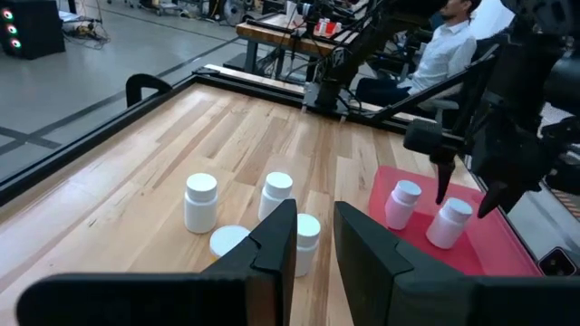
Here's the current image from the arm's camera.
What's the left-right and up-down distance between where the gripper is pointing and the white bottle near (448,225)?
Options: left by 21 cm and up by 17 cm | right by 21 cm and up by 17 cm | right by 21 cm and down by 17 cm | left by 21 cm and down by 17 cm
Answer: right by 21 cm and down by 17 cm
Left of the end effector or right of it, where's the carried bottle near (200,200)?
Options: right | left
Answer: left
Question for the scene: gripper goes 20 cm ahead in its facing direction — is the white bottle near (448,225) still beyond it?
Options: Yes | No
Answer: Yes
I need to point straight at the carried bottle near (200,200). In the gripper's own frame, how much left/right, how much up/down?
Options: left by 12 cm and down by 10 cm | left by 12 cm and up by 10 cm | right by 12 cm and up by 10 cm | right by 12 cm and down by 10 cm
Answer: left by 12 cm and down by 10 cm
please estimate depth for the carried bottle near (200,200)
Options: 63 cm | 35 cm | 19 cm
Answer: 35 cm
